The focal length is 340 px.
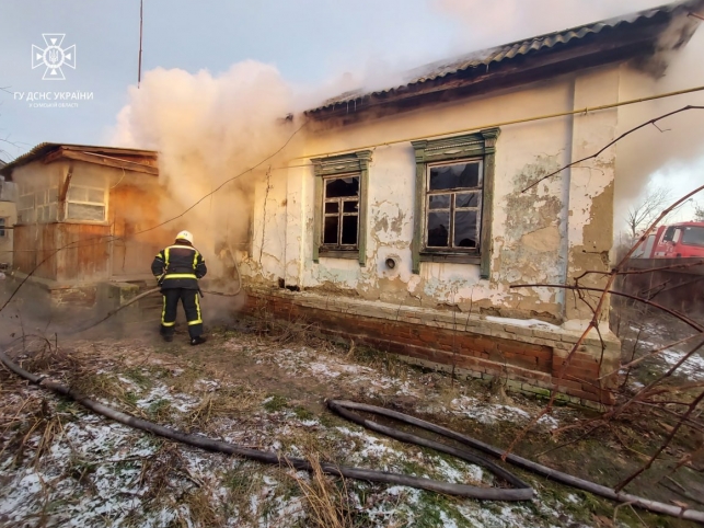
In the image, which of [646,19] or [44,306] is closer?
[646,19]

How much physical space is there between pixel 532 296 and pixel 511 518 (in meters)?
2.88

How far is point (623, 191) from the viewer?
625cm

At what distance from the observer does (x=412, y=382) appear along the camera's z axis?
481 centimetres

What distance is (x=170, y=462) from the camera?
2776 millimetres

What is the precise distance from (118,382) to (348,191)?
4527mm

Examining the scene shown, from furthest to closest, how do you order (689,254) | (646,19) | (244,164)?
(689,254) → (244,164) → (646,19)

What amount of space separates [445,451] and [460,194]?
3569mm

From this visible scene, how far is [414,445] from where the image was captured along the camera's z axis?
330 centimetres

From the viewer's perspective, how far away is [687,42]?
13.5 ft

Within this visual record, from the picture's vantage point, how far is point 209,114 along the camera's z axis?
22.9 feet

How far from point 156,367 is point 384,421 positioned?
3.28 meters

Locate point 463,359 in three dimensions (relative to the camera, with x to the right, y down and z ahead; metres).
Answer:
(1.59, 1.36, 4.96)

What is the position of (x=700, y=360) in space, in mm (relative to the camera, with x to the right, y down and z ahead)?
(6095, 1688, 6219)

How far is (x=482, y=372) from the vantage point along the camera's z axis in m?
4.85

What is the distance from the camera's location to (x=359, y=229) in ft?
19.8

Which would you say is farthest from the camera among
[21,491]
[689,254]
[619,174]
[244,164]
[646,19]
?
[689,254]

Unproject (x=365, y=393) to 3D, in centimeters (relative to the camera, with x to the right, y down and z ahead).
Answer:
(16, 165, 439)

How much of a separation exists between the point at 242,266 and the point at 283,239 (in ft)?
4.62

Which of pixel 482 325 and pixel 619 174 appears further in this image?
pixel 619 174

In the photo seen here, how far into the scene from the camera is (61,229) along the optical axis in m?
7.42

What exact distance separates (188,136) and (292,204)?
288 centimetres

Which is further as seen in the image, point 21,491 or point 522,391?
point 522,391
